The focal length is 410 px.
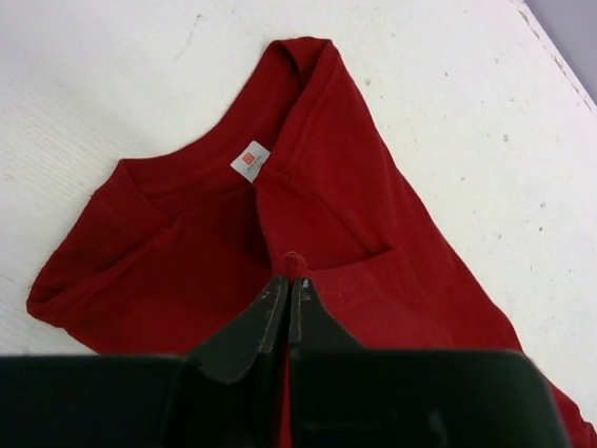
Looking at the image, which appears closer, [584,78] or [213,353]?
[213,353]

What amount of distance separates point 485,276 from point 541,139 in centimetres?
18.6

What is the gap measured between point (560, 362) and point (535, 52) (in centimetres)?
35.3

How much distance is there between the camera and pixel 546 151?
1.531 ft

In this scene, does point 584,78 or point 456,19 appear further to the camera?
point 584,78

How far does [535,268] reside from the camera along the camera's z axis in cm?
43.6

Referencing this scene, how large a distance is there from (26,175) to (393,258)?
254mm

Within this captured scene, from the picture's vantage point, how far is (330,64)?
0.319 metres

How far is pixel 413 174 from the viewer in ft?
1.208

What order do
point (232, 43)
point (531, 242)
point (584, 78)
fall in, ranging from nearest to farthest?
point (232, 43), point (531, 242), point (584, 78)

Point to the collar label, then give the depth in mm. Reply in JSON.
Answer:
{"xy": [250, 160], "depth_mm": 288}

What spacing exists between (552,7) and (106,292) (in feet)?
1.782

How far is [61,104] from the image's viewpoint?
0.246 metres

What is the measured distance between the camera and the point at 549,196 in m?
0.460

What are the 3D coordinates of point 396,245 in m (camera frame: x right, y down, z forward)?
(0.079, 0.017, 0.331)

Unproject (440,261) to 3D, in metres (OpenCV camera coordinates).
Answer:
(0.127, 0.034, 0.364)

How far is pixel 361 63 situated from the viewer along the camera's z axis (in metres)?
0.355

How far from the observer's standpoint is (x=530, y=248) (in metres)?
0.434
